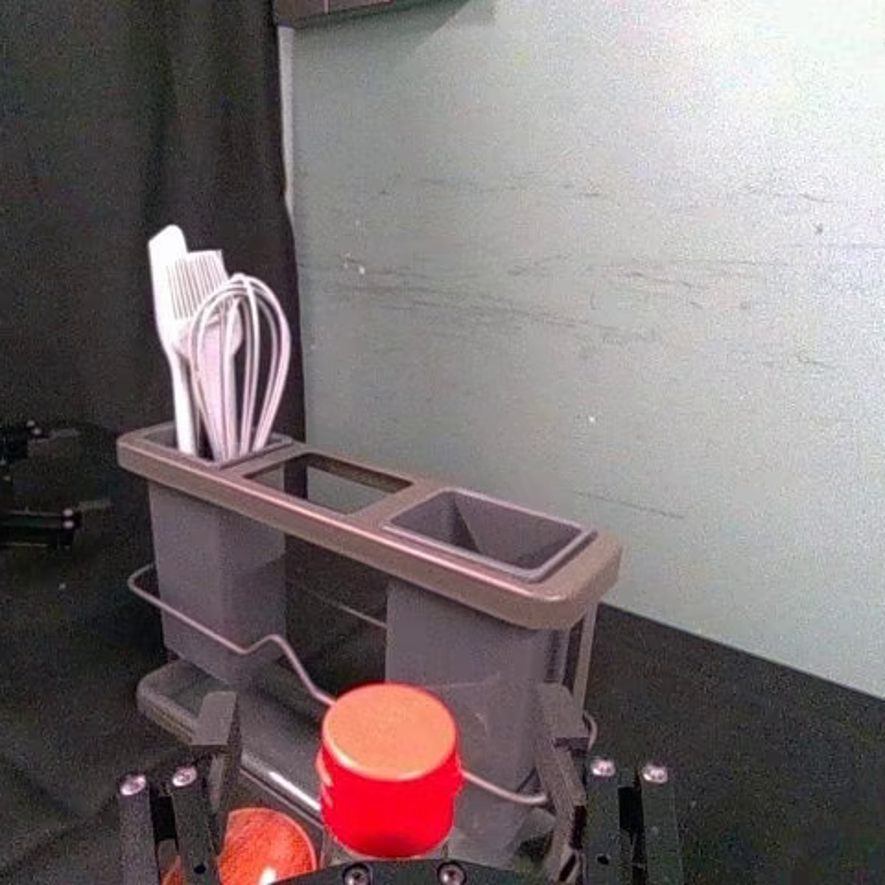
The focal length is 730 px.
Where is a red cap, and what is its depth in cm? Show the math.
Location: (388, 760)
Endpoints: (318, 770), (461, 770)
Size in the image = 461 - 318 = 143 px
Actual size ≈ 3.0 cm
Depth = focal length × actual size / size in the image = 730 × 3.0 / 143 = 15.3 cm
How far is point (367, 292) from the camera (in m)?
0.930
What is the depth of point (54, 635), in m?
0.471
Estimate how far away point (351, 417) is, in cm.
100.3
